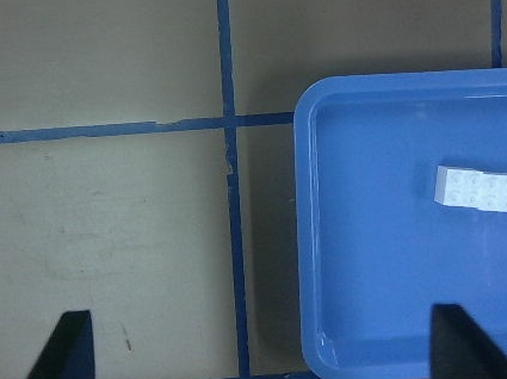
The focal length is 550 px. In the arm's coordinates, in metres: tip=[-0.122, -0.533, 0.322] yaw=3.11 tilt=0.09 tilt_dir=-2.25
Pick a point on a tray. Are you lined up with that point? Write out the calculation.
Tray: at (384, 253)
Spot straight below the gripper: (210, 172)
Offset right in the image ≈ 0.155 m
Offset up in the image ≈ -0.077 m
Image right, in the arm's axes = (cos(yaw), sin(yaw)) = (cos(3.11), sin(3.11)) = (-1.000, 0.032)
Image up, in the arm's axes = (-sin(yaw), cos(yaw)) = (-0.032, -1.000)
Move = offset right × image right + offset up × image up = 0.155 × (-1.000, 0.032) + (-0.077) × (-0.032, -1.000) = (-0.153, 0.082) m
Goal = tip + move = (-0.122, -0.533) + (-0.153, 0.082) = (-0.275, -0.451) m
Distance to move = √((-0.153)² + 0.082²) = 0.174 m
Lined up (within 0.02 m)? 0.174 ≥ 0.02, so no
